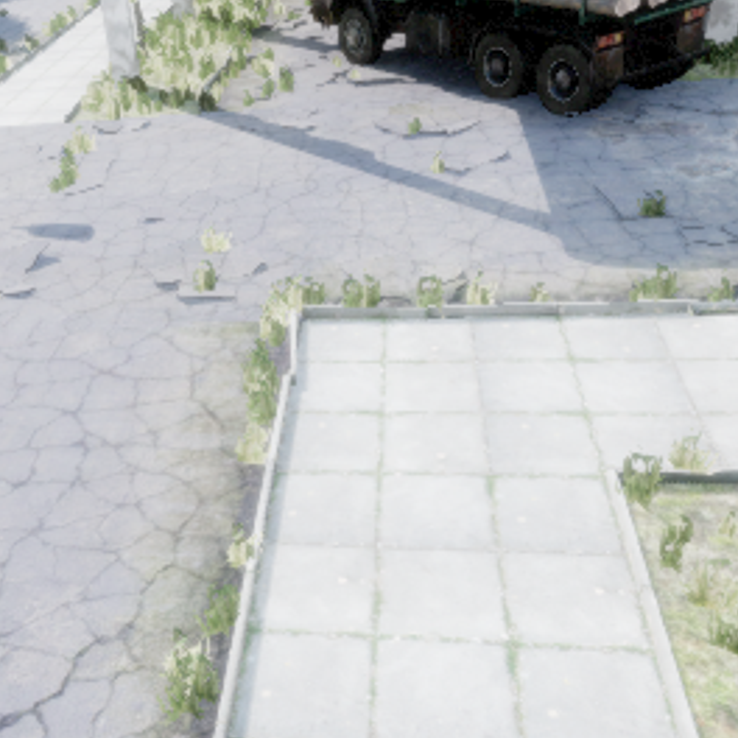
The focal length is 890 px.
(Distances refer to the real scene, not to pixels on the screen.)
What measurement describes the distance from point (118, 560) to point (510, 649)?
3347 mm

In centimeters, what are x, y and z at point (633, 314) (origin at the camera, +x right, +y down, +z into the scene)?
(294, -60, 1112)

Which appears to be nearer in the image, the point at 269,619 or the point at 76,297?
the point at 269,619

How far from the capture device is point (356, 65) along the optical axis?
832 inches

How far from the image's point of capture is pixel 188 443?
9085 mm

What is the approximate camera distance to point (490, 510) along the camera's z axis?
8.22 meters

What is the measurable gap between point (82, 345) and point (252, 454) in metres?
3.43

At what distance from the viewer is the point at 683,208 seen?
13519mm

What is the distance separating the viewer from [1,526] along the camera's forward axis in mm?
7975

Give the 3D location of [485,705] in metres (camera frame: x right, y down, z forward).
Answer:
(0.78, 2.39, 6.45)

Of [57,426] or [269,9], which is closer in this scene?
[57,426]

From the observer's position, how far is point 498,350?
10.5 metres

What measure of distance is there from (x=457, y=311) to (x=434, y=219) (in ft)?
9.68

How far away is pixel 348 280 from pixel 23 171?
28.3 ft

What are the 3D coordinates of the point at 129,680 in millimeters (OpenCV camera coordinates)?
(-1835, 2388, 6529)

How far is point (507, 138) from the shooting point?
649 inches

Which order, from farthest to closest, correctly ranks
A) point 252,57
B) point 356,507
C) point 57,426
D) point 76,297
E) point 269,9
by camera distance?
point 269,9, point 252,57, point 76,297, point 57,426, point 356,507

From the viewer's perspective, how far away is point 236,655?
259 inches

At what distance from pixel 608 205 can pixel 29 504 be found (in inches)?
369

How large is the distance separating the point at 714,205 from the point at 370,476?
7.61 meters

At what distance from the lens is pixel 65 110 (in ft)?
64.8

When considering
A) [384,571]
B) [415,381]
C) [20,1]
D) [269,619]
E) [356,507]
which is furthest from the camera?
[20,1]

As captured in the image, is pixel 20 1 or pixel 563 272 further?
pixel 20 1
